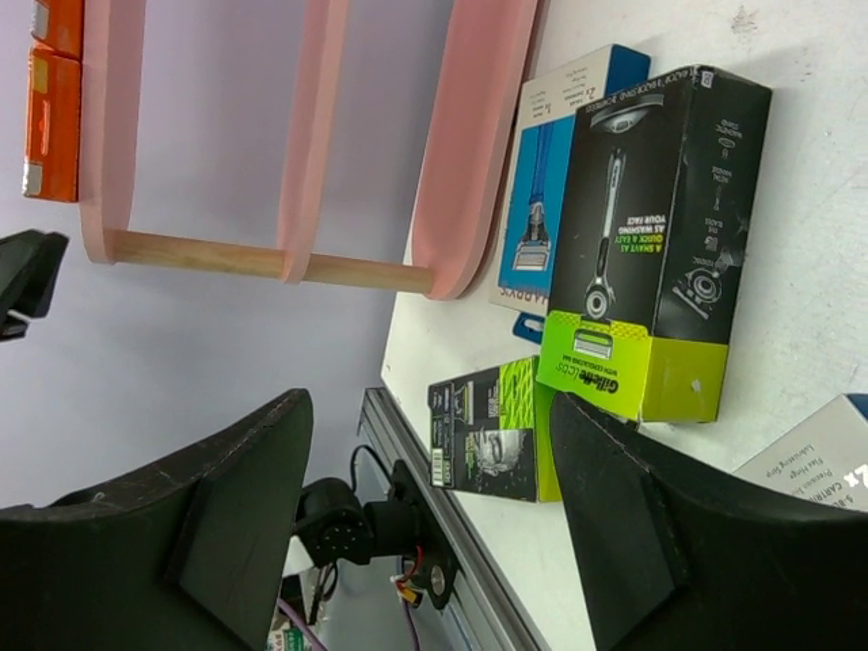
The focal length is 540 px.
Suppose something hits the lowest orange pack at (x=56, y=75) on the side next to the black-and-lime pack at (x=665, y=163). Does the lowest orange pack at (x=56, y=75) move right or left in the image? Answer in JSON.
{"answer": "left"}
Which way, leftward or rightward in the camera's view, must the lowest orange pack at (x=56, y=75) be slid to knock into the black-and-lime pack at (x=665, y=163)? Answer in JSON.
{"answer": "rightward"}
